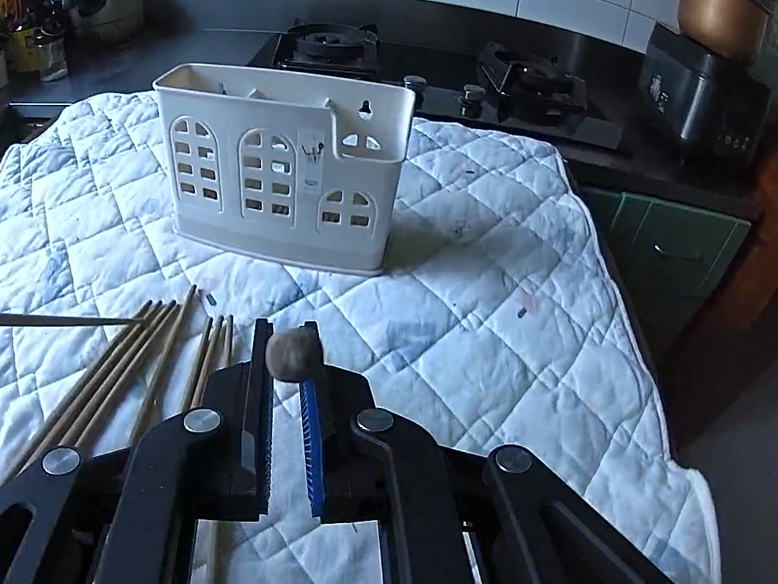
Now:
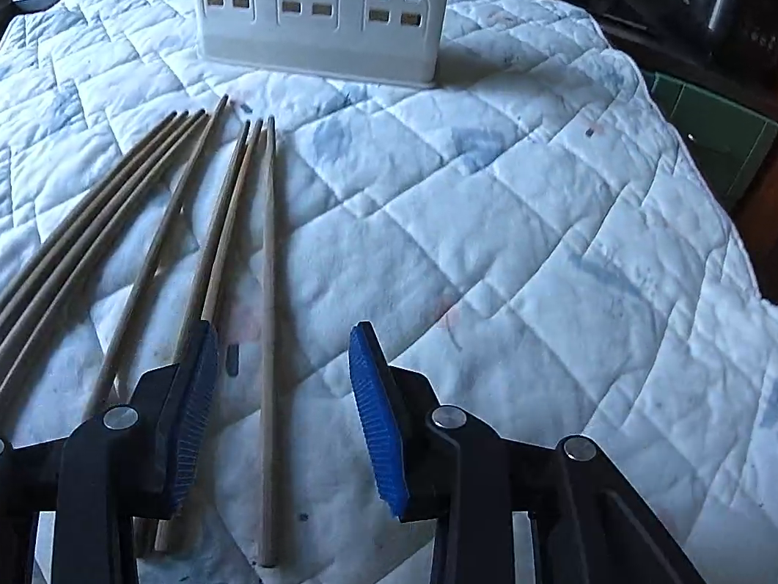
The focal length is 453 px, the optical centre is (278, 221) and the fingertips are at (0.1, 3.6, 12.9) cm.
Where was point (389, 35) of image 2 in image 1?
[339, 233]
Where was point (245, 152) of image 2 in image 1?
[207, 349]
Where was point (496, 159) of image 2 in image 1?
[424, 353]
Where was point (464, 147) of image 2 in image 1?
[396, 342]
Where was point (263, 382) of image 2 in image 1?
[210, 541]
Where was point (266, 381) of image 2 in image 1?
[212, 540]
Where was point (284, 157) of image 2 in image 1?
[239, 353]
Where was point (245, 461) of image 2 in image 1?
out of view
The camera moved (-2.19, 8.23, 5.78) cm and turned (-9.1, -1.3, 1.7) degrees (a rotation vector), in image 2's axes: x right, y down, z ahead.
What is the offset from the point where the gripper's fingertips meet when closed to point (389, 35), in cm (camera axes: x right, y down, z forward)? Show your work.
In image 1: (339, 233)
Lens distortion: too large to triangulate
Depth ~ 29.3 cm
Right of the camera ~ 7.7 cm
Down from the camera ~ -13.1 cm
Offset = (right, down, depth) - fingertips = (7.7, -13.1, 29.3) - (0.1, 3.6, 12.9) = (7.6, -16.7, 16.4) cm
Between the fingers? no
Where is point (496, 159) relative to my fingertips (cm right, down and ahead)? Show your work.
In image 1: (424, 353)
Lens distortion: too large to triangulate
Depth ~ 25.7 cm
Right of the camera ~ 13.6 cm
Down from the camera ~ -3.9 cm
Offset = (right, down, depth) - fingertips = (13.6, -3.9, 25.7) - (0.1, 3.6, 12.9) = (13.5, -7.5, 12.8) cm
Between the fingers? no
